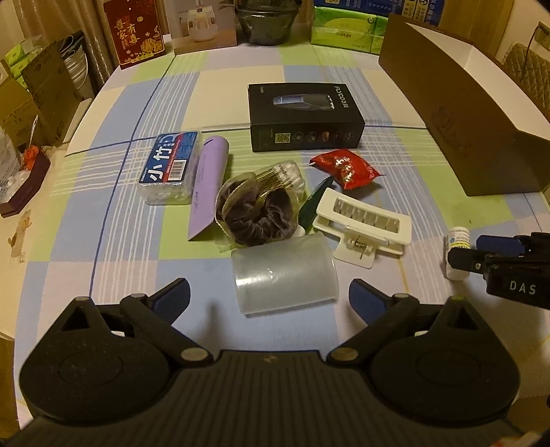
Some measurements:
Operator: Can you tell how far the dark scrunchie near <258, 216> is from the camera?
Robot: 195 mm
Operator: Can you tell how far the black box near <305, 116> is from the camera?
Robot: 257 mm
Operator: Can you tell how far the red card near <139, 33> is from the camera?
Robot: 364 mm
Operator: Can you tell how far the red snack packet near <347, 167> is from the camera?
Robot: 237 mm
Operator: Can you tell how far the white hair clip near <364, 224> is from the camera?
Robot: 204 mm
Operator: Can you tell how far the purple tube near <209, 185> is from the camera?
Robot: 229 mm
